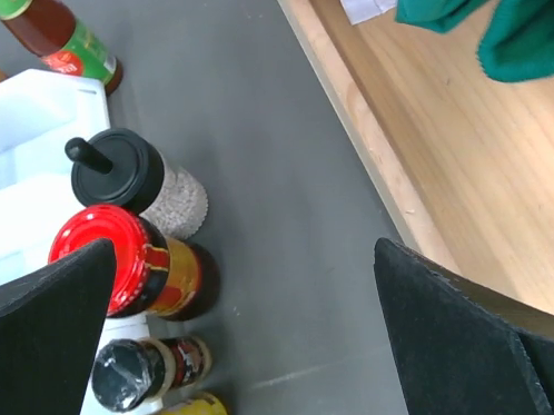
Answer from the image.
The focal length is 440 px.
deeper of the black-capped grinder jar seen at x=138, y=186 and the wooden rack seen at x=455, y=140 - The wooden rack
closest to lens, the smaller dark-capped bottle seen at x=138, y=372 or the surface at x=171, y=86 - The smaller dark-capped bottle seen at x=138, y=372
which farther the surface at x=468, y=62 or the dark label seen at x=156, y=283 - The surface at x=468, y=62
